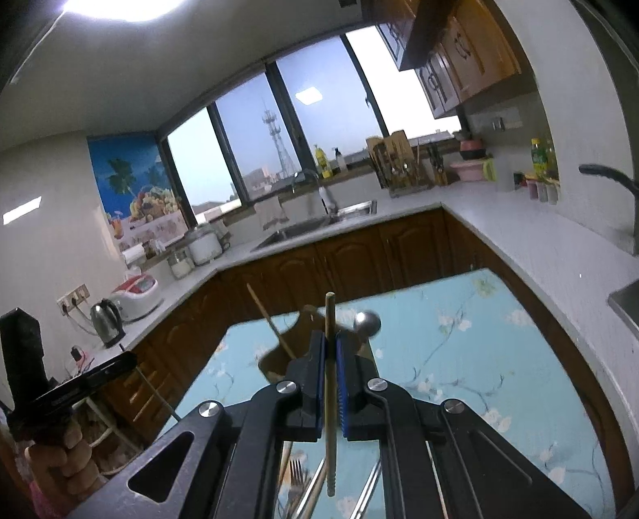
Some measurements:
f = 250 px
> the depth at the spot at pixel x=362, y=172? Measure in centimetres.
167.9 cm.
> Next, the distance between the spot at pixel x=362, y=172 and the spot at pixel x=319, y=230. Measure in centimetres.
61.0 cm.
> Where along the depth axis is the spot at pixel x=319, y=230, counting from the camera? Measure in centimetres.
139.7 cm.
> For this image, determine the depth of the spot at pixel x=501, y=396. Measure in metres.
0.244 m.
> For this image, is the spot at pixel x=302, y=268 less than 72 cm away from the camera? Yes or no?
No.
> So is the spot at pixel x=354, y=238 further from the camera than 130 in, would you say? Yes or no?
No.
